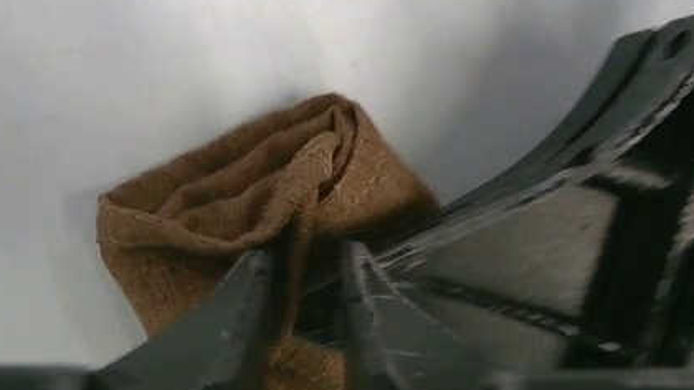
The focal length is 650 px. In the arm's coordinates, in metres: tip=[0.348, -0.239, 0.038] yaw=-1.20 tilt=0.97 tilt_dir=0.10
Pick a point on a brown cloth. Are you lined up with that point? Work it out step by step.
Brown cloth: at (304, 177)
Going straight down, the gripper lands at: (297, 247)
Error right in the picture: about 0.003 m
Error up in the picture: about 0.016 m
Picture right, in the arm's axes = (cos(yaw), sin(yaw)) = (cos(-1.20), sin(-1.20)) = (0.362, -0.932)
Picture up, in the arm's axes = (-sin(yaw), cos(yaw)) = (0.932, 0.362)
Move = error right * picture right + error up * picture up = 0.003 * (0.362, -0.932) + 0.016 * (0.932, 0.362) = (0.016, 0.003) m
Target = tip + move = (0.348, -0.239) + (0.016, 0.003) = (0.364, -0.236) m
Distance to move = sqrt(0.016^2 + 0.003^2) = 0.016 m
Lined up (within 0.02 m)? 0.016 < 0.02, so yes
